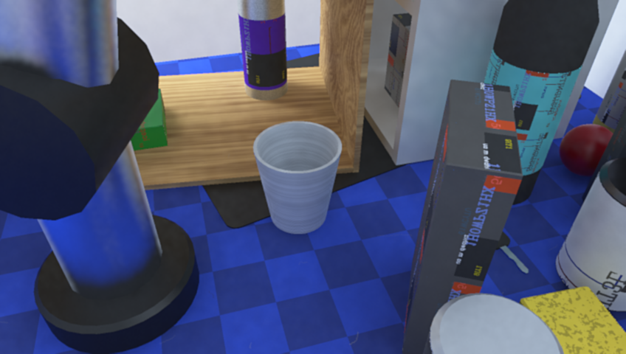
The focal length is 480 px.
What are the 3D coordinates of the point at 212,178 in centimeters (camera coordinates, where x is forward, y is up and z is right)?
(51.5, -0.1, -10.6)

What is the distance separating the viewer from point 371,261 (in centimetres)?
43.9

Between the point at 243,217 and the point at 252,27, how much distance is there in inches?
9.40

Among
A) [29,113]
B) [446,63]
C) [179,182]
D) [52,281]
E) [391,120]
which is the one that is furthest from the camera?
[391,120]

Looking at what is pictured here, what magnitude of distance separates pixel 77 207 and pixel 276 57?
379 millimetres

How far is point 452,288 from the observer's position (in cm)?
30.9

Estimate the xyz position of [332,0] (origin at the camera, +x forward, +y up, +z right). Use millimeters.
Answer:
(566, 207, 23)

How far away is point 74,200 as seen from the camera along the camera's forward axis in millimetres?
274

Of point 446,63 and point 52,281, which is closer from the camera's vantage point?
point 52,281

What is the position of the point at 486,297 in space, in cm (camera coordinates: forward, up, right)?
(26.2, -6.5, 9.4)

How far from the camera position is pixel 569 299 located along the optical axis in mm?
379

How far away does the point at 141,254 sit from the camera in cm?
35.7

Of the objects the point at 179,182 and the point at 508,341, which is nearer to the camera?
the point at 508,341

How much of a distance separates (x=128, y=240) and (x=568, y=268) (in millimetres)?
353

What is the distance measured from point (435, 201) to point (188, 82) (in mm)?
482

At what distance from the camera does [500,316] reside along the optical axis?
0.830ft

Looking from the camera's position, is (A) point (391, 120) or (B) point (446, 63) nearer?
(B) point (446, 63)

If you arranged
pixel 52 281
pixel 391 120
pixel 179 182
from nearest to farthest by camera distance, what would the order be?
pixel 52 281 → pixel 179 182 → pixel 391 120

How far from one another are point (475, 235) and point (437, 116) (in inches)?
10.28

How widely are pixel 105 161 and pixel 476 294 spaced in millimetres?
218

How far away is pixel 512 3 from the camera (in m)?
0.402

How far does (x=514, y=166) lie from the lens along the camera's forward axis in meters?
0.249

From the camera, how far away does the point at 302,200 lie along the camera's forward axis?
42.5 centimetres
